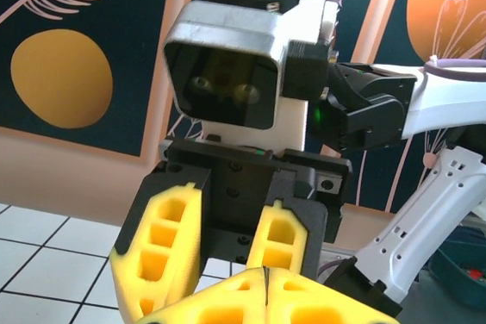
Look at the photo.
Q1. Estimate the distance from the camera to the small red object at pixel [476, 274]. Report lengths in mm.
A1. ~797 millimetres.

